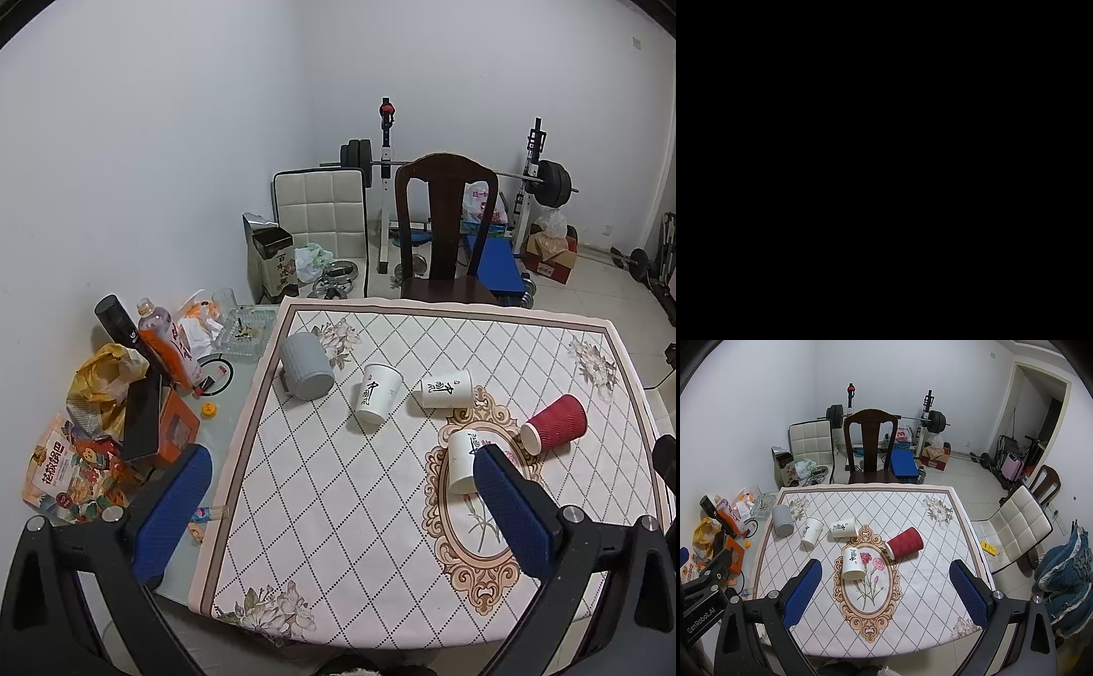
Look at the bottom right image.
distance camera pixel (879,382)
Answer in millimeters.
1557mm
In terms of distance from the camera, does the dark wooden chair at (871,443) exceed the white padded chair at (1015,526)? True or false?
true
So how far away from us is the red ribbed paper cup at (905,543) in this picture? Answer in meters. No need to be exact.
0.50m
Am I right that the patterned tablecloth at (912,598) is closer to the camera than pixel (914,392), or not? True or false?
true
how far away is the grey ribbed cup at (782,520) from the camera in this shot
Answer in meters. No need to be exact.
0.50m
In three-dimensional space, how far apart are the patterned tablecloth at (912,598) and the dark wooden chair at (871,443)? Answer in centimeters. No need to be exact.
113cm
